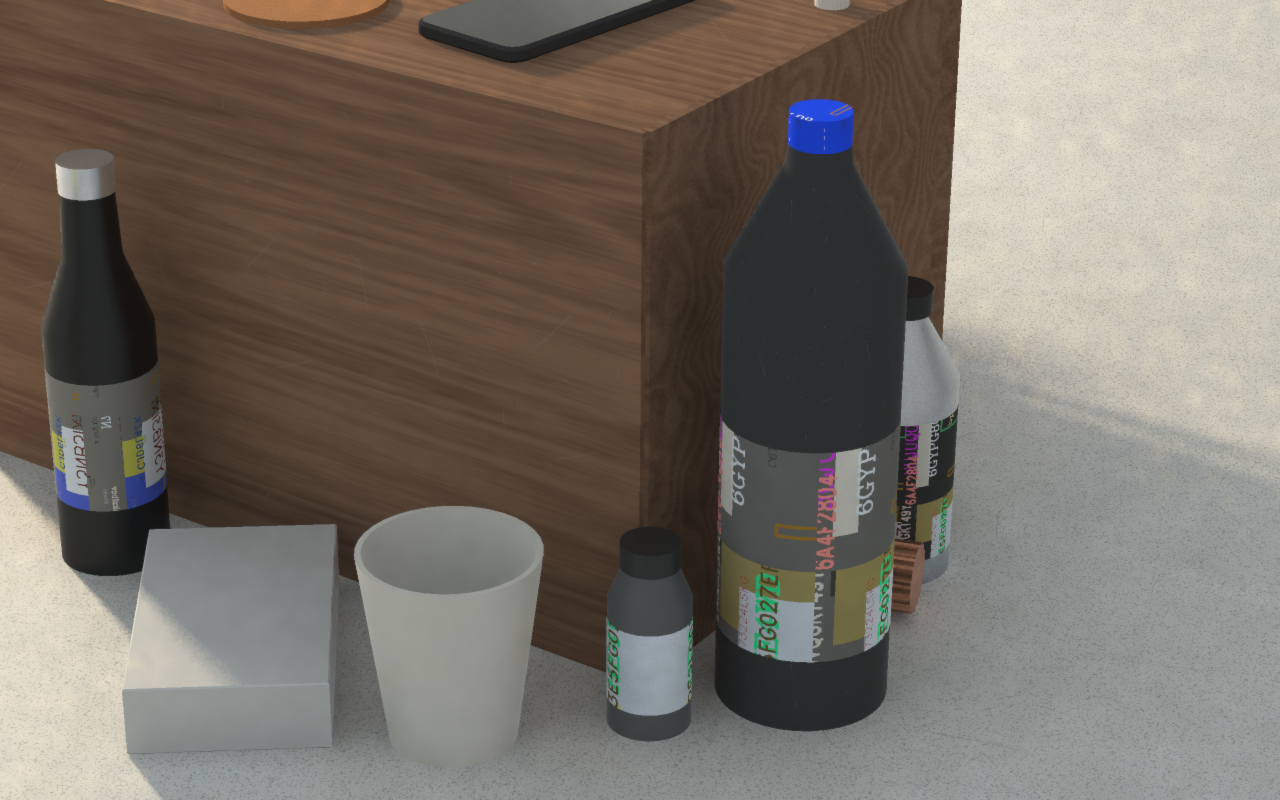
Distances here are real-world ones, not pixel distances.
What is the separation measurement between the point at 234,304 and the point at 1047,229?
0.699 meters

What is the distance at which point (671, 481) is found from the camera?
143.5 centimetres

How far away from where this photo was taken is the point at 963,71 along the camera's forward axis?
7.588 feet

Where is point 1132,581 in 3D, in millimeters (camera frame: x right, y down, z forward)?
(269, 99, 1565)

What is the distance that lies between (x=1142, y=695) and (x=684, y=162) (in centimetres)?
36.4

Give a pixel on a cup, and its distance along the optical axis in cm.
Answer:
(450, 639), 135.1 cm

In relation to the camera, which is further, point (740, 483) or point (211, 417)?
point (211, 417)

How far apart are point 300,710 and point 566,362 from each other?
8.42 inches

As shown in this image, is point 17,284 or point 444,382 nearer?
point 444,382

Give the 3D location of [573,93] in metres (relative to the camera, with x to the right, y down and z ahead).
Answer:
(-0.032, -0.148, 1.383)

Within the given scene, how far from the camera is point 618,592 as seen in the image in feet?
4.573

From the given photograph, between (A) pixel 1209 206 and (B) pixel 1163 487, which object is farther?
(A) pixel 1209 206

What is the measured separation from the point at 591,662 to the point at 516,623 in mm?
121

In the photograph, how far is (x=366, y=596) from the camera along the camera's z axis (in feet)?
4.481

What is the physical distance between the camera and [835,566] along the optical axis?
1.387 meters

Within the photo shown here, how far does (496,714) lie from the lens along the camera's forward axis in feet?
4.551

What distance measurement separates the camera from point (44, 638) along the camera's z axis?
4.929ft

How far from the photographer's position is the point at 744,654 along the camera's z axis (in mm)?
1421
